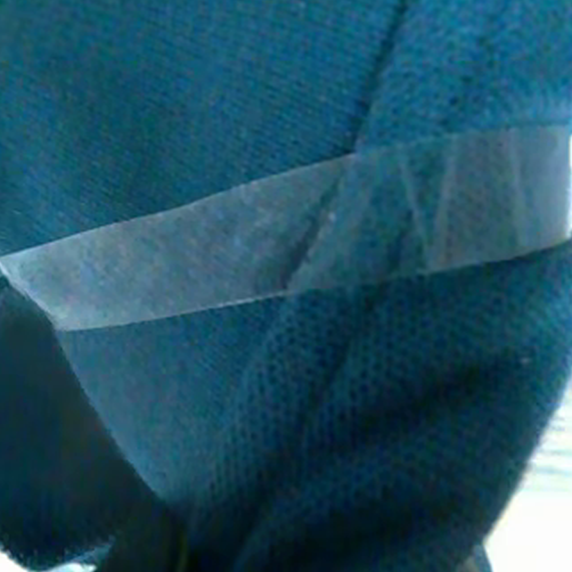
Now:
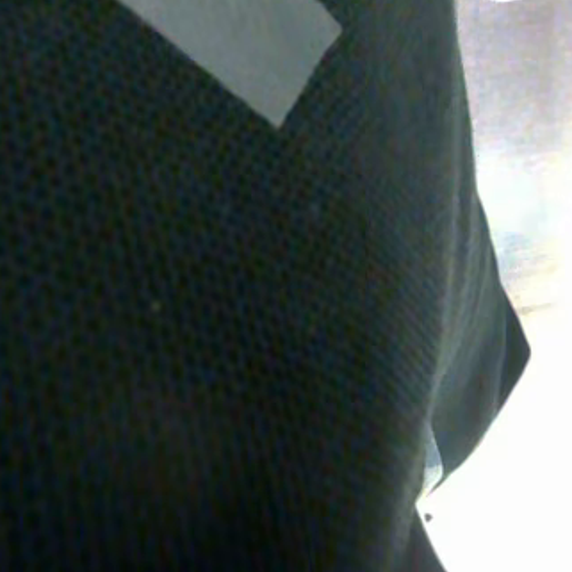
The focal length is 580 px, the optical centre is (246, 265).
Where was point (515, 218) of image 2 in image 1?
out of view
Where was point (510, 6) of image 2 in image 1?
out of view
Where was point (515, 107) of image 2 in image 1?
out of view
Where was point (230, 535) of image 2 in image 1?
on the gripper
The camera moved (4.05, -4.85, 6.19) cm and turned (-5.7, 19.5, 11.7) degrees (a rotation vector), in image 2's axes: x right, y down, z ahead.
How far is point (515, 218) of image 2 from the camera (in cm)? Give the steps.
In image 1: out of view, so can't triangulate
Estimated depth ≈ 18.0 cm
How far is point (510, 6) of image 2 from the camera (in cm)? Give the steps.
In image 1: out of view, so can't triangulate
Estimated depth ≈ 15.9 cm
